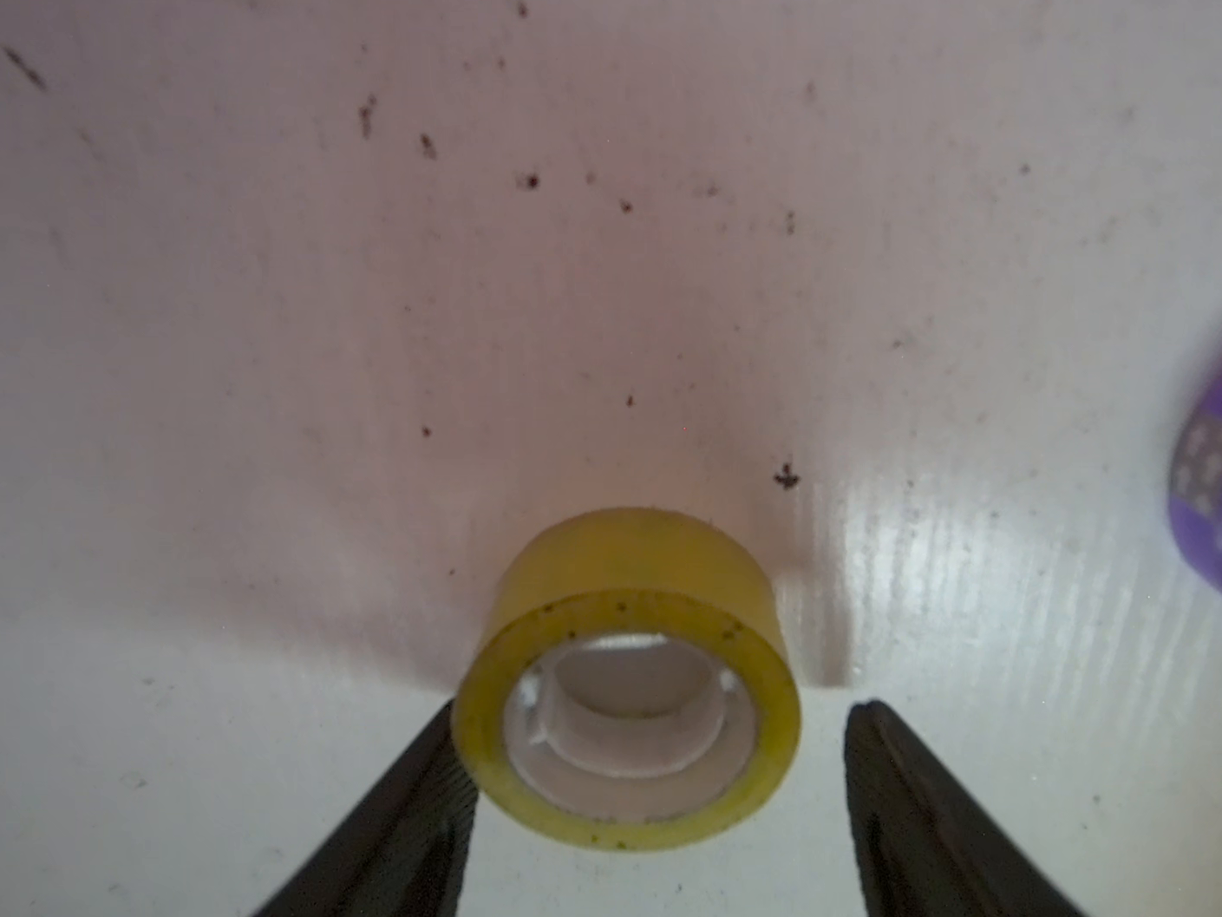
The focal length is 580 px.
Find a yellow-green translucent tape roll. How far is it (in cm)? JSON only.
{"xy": [626, 719], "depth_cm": 10.1}
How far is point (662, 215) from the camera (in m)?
0.074
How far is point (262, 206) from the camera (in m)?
0.073
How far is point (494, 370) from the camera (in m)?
0.081
